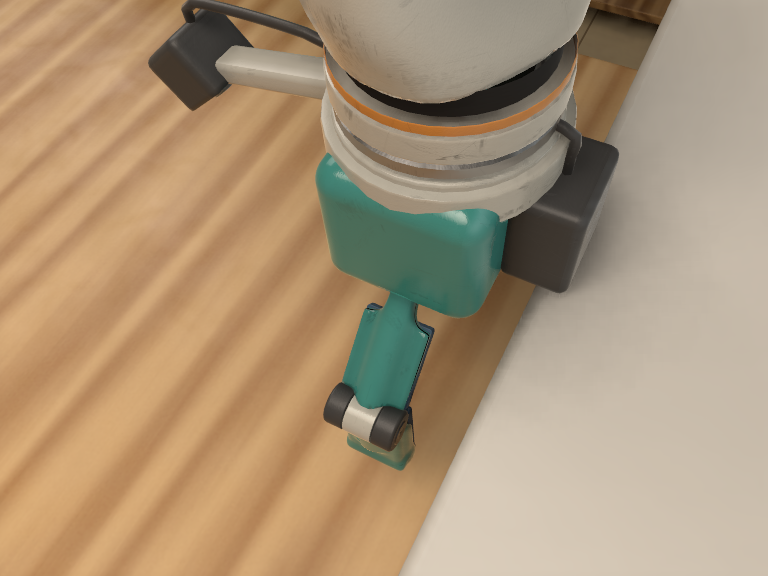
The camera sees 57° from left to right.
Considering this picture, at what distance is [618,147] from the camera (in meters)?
0.242

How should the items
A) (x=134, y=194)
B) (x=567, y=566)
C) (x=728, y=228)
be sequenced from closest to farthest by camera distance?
(x=567, y=566) → (x=728, y=228) → (x=134, y=194)

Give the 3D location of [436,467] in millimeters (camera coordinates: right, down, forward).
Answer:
(25, 85, 336)

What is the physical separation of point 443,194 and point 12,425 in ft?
0.950

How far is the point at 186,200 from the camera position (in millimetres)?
434

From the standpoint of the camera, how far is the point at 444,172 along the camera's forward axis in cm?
17.1

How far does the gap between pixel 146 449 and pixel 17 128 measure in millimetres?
262

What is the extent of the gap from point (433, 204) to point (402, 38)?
1.87 inches

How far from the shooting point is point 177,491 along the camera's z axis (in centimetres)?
33.6

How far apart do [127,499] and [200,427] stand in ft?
0.153

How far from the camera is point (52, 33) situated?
0.530m

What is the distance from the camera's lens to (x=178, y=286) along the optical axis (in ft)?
1.311

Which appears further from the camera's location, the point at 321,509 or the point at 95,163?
the point at 95,163

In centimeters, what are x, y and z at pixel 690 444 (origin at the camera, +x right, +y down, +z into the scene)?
(7.9, 4.1, 18.3)

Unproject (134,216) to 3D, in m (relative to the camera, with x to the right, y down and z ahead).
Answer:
(-0.152, -0.044, 0.429)

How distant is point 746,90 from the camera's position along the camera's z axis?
0.252m

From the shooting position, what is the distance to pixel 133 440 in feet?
1.151

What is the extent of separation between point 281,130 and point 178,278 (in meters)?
0.125

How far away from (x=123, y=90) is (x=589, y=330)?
0.404m

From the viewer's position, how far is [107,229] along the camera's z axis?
42.5 cm

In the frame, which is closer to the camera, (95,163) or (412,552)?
(412,552)

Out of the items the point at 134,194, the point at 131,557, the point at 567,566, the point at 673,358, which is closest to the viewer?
the point at 567,566

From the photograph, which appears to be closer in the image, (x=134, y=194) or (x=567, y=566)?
(x=567, y=566)
